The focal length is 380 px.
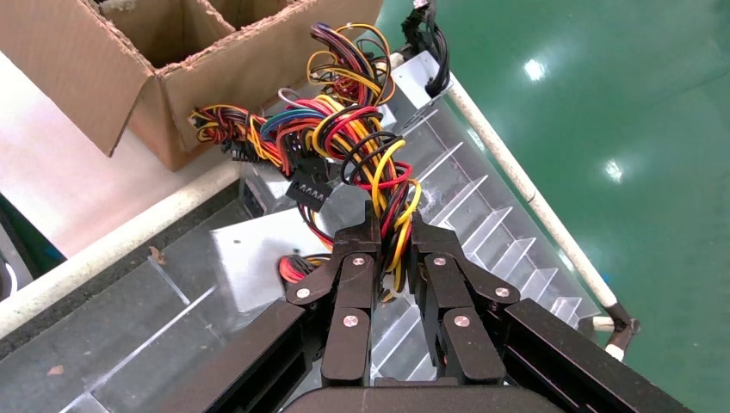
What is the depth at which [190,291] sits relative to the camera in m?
0.462

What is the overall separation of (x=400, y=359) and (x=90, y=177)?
20.28 inches

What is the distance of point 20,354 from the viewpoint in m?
0.386

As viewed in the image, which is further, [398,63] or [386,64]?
[398,63]

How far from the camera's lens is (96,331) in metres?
0.415

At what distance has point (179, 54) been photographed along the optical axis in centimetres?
47.8

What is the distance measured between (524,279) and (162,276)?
1.896 feet

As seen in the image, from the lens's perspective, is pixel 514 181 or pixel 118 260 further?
pixel 514 181

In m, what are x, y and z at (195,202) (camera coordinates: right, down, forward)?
(-0.200, -0.009, 0.436)

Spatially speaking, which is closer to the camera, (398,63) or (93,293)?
(93,293)

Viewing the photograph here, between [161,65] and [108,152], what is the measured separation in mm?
144

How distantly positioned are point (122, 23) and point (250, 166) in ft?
0.618

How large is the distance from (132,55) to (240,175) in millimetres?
169

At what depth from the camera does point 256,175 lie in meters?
0.393

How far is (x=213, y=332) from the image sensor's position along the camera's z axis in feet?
1.516

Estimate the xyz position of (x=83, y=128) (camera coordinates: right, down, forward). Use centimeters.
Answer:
(-29.7, -8.6, 38.9)

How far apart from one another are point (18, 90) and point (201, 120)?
0.333 metres

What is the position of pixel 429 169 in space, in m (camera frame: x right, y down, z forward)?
(0.107, -0.070, 0.648)

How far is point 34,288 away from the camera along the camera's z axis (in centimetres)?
34.4

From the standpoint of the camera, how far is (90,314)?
41.7 centimetres

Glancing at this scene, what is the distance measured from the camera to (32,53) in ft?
1.200
